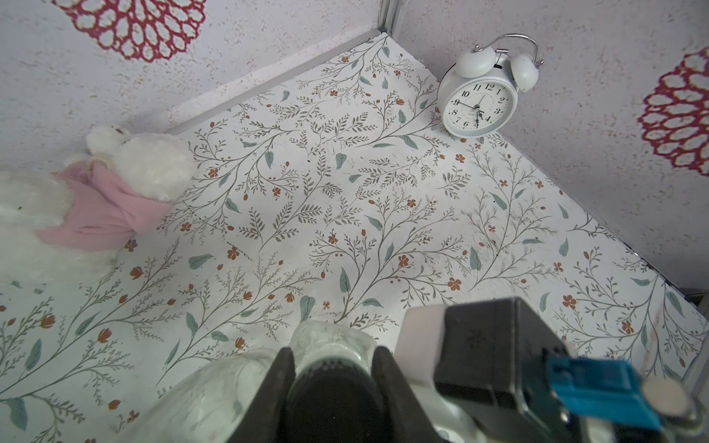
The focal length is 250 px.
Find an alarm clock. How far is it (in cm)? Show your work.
Pixel: (481, 83)
Edge pixels: (457, 60), (516, 104)
Span in pixels = √((516 − 457)² + (104 − 60)²) = 74 px
Physical span ≈ 11.0 cm
Depth = focal length × physical span ÷ span in pixels = 250 × 11.0 ÷ 74 = 37.2 cm
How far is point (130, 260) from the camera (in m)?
0.328
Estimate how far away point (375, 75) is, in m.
0.482
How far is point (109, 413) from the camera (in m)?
0.268
